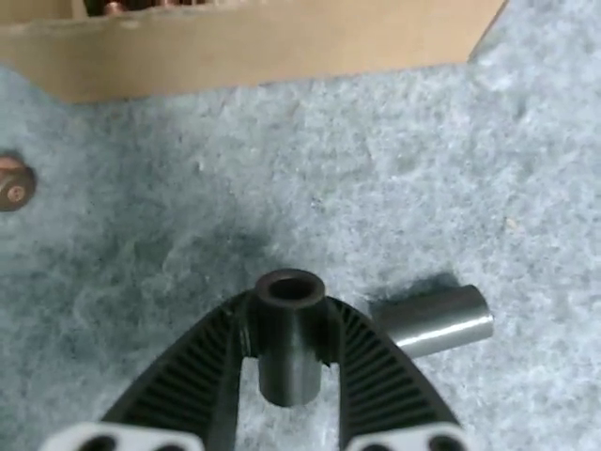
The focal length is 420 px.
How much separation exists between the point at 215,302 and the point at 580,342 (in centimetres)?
12.7

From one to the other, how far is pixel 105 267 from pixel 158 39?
0.259ft

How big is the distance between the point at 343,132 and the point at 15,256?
0.414 feet

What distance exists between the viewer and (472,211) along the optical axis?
0.502 ft

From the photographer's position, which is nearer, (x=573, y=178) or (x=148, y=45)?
(x=148, y=45)

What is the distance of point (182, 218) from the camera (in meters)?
0.153

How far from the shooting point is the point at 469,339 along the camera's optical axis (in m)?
0.134

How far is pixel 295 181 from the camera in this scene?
0.155m

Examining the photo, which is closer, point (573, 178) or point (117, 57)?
point (117, 57)

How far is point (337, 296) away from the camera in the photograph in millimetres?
148

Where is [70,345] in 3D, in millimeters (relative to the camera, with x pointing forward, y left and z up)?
(146, 83, -41)

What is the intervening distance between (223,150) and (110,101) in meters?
0.047

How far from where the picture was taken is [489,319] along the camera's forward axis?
0.133 m

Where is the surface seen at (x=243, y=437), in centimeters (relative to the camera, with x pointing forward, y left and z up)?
(14.2, 2.3, -7.1)

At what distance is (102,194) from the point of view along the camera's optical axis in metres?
0.155

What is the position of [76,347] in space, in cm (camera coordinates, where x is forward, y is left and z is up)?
(14.6, 8.1, -4.2)

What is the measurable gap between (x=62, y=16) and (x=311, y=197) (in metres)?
0.114

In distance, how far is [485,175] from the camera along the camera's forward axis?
0.509 feet

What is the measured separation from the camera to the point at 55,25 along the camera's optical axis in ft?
0.367

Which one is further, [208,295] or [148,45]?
[208,295]

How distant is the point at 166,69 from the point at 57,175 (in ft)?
0.191
